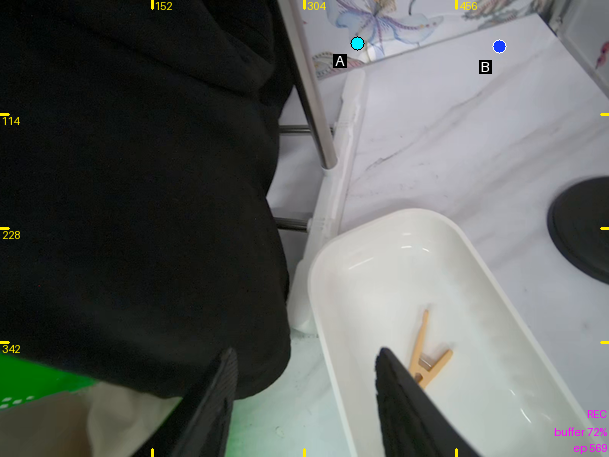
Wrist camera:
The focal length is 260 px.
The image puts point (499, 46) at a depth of 0.409 m.
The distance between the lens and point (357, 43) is 0.493 m.
